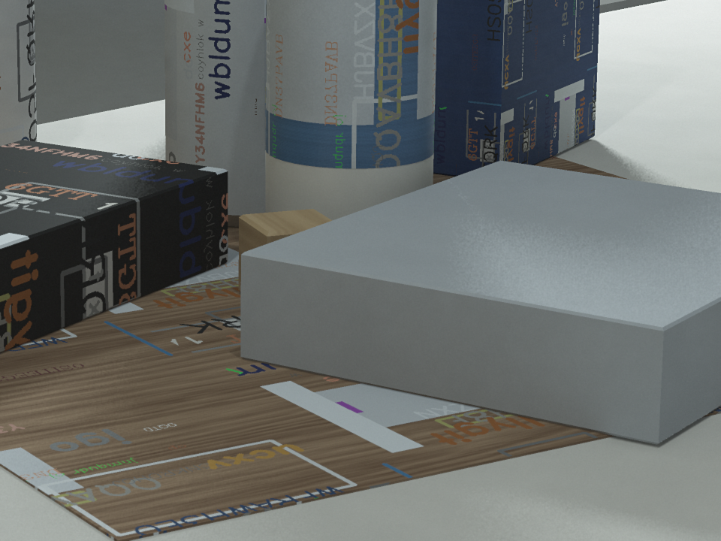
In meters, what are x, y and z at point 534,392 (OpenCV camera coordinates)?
(0.051, 0.035, 0.729)

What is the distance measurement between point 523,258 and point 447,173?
0.266 meters

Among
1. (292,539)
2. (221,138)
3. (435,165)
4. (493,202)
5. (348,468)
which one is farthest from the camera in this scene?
(435,165)

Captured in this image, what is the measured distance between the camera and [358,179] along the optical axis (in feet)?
2.850

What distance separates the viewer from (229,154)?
937 mm

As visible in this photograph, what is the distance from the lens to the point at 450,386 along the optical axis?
0.745 m

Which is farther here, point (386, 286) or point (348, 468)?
point (386, 286)

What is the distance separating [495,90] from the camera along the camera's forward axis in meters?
1.019

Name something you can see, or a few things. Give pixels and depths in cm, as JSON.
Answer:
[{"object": "box", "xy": [508, 298], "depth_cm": 72.9}]

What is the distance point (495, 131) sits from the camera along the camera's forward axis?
1023 millimetres

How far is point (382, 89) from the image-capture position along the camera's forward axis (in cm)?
86.2

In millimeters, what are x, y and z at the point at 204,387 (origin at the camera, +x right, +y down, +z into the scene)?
(-47, 35, 757)

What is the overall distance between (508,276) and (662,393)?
0.226ft

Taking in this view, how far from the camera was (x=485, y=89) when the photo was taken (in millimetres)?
1021

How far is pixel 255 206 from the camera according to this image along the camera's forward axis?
0.941 meters

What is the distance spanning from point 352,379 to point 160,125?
1.280ft

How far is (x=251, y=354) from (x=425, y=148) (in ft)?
0.438

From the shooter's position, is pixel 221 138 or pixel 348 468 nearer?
pixel 348 468
